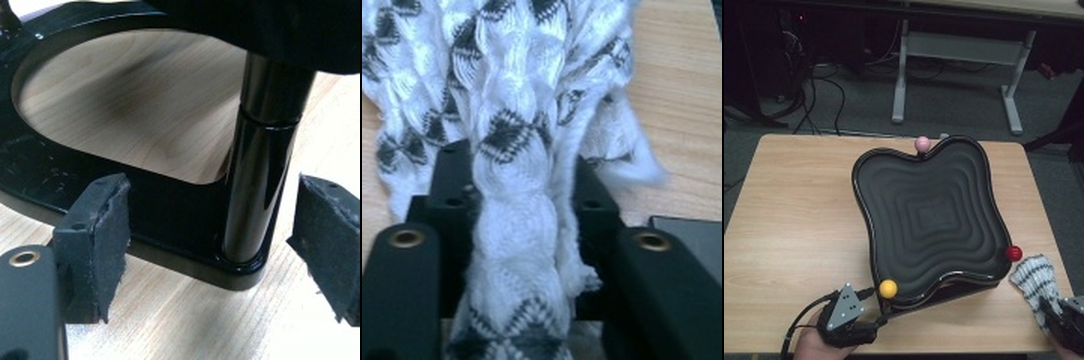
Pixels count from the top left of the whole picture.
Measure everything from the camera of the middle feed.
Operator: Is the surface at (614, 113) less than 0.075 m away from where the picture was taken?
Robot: No.
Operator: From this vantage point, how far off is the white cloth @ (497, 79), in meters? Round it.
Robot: 0.08 m.
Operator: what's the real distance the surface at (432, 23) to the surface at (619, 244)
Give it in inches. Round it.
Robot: 3 in.
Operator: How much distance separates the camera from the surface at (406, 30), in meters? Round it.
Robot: 0.10 m.
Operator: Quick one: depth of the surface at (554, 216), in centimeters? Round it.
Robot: 8 cm.
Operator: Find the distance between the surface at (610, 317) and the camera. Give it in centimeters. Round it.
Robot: 8 cm.
